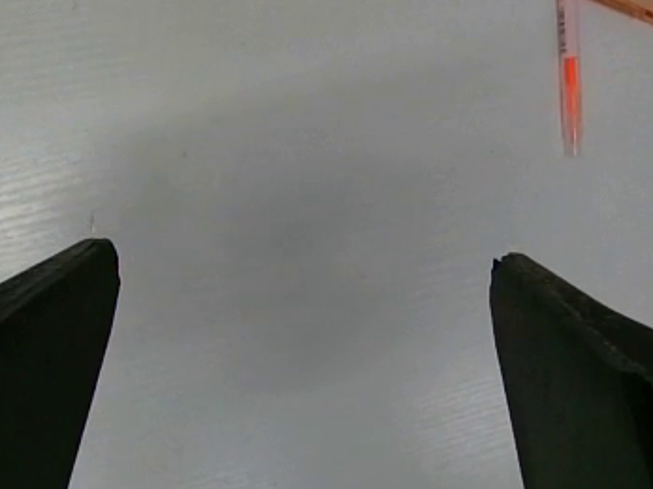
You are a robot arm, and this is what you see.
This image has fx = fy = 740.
How far off is point [437, 394] from point [187, 416] in centimeters? Digits only.

12.4

How far off is point [206, 425] from point [563, 390] in centimeters? Digits only.

26.9

How far off is point [424, 335] from point [614, 341] in centimeters? Digits only.

28.2

Need to know how much deeper point [424, 335] is than point [529, 456]. (Unit: centimeters) Digits only.

25.1

What's the depth of point [563, 390] in this frame in centimeters? Digits only.

10.4

Tell me the distance from the viewpoint to point [614, 341]. (Unit: centimeters) Digits only.

9.6

